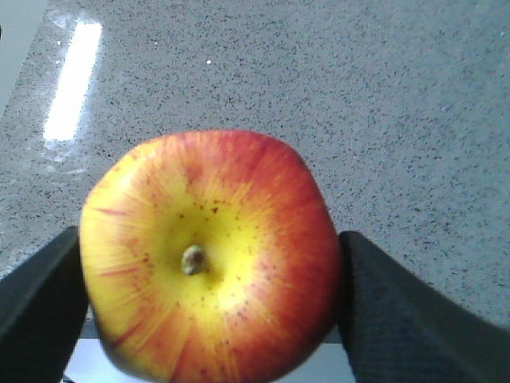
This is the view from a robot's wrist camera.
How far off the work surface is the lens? 0.293 m
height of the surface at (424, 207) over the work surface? 0.000 m
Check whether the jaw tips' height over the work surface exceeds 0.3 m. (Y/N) N
